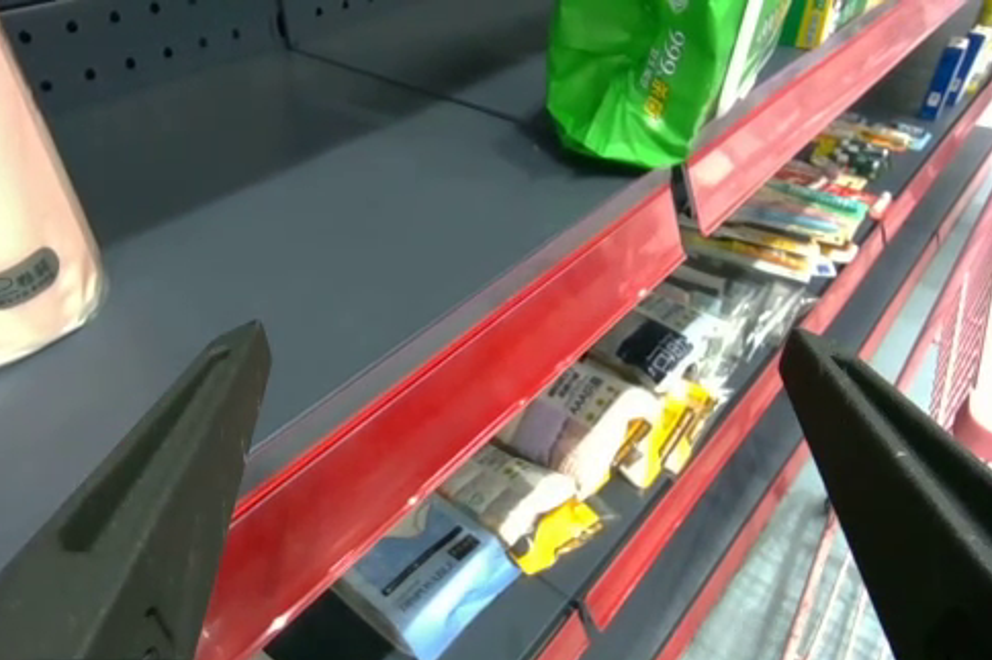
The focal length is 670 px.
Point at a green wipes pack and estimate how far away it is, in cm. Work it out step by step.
Position in the image: (637, 50)
Edge pixels: (549, 83), (723, 83)
Apparent span = 723 − 549 = 174 px
True span ≈ 7.9 cm
Distance from the camera = focal length × true span ÷ apparent span = 670 × 7.9 ÷ 174 = 30.4 cm
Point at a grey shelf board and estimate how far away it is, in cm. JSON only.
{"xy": [313, 203], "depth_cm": 30.4}
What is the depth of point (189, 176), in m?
0.326
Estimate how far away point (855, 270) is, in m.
0.992
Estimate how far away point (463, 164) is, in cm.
32.8
